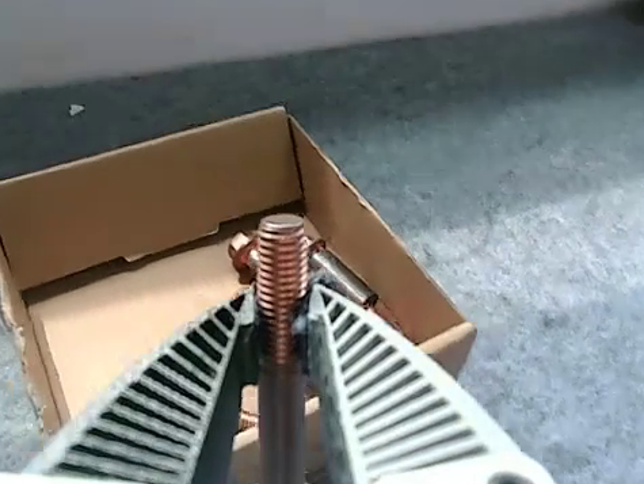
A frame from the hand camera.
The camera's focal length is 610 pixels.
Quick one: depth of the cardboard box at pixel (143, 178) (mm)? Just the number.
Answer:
283
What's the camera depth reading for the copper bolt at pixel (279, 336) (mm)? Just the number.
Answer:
120
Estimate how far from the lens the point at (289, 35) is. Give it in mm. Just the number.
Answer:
449
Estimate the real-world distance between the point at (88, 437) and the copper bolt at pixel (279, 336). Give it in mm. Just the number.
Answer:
42
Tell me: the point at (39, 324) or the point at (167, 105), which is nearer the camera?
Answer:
point at (39, 324)
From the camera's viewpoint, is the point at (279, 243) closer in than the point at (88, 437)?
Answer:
No.
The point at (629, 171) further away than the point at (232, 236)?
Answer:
Yes.
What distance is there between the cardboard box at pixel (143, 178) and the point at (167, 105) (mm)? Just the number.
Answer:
137
